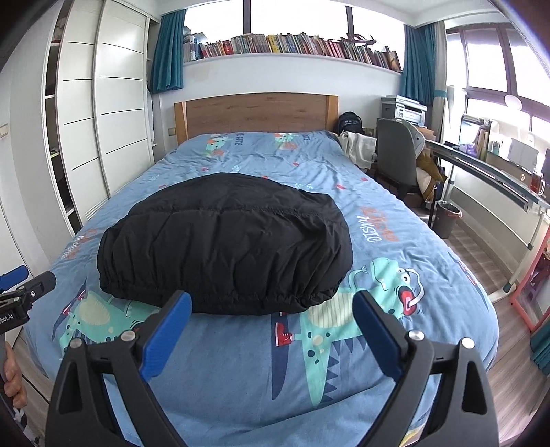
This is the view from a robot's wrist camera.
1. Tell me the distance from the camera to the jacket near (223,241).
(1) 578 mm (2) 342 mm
2
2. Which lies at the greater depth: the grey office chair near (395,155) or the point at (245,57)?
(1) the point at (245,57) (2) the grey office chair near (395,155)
1
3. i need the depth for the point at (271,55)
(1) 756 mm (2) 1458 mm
2
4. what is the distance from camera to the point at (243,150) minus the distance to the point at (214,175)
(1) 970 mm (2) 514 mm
1
